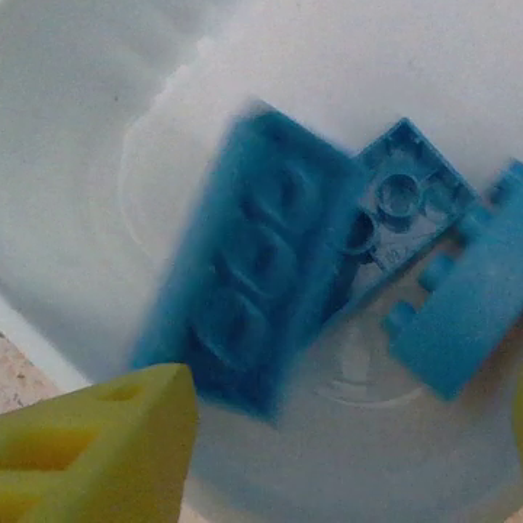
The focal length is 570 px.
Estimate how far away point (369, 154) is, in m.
0.165
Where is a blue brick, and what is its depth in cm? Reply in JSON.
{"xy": [244, 297], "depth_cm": 12.6}
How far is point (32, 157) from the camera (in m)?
0.161
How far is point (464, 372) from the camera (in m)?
0.137
